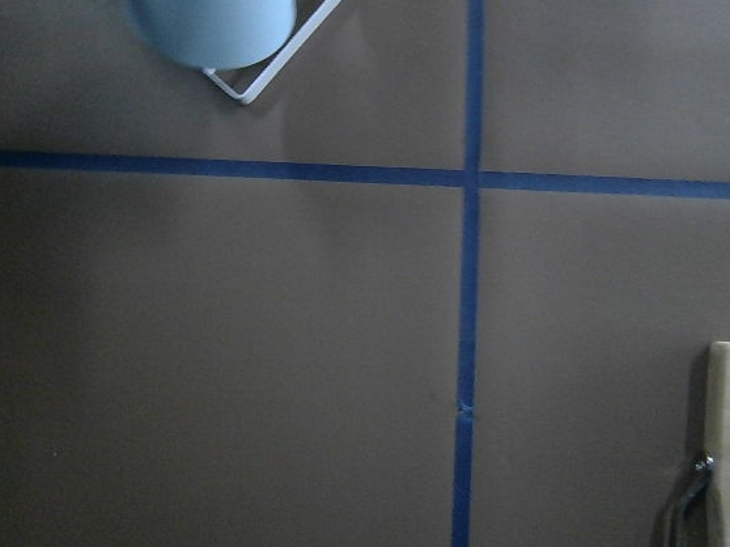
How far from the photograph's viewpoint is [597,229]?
352mm

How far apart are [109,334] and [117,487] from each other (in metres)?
0.091

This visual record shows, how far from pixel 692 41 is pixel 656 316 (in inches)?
6.41

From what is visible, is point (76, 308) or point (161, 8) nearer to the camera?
point (161, 8)

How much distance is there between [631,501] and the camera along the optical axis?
1.149 ft

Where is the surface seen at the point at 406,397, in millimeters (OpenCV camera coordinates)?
(24, 73, 358)

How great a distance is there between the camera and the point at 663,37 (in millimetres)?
349

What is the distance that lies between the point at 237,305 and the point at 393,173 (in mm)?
121

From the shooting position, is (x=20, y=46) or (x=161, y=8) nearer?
(x=161, y=8)

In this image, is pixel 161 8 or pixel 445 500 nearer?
pixel 161 8

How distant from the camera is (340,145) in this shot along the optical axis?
36.0 centimetres

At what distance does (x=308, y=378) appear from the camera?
36.1cm

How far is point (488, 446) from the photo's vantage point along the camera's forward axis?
35.5 centimetres

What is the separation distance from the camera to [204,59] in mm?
265

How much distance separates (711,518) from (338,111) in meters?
0.317

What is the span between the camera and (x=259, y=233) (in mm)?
363

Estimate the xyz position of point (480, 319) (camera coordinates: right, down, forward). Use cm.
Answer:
(6.8, 2.7, 35.6)

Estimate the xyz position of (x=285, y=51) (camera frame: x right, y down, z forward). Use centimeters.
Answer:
(-4.7, -13.1, 35.6)

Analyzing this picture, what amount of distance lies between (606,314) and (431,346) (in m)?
0.104

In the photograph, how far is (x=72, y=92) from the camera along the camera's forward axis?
14.55 inches

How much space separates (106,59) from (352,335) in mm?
223
